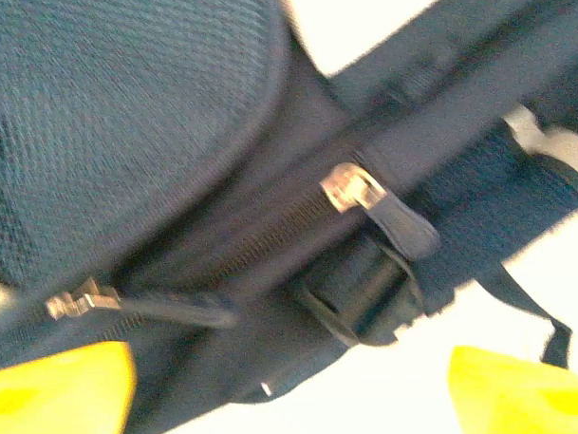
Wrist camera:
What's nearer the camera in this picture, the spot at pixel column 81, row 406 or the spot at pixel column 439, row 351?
spot at pixel column 81, row 406
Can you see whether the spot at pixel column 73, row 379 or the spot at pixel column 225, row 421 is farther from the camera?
spot at pixel column 225, row 421
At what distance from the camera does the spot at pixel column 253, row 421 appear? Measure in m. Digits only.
0.169
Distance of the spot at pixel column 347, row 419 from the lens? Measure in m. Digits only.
0.178
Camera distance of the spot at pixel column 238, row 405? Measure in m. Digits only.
0.168
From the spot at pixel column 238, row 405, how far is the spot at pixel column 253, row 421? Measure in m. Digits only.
0.010
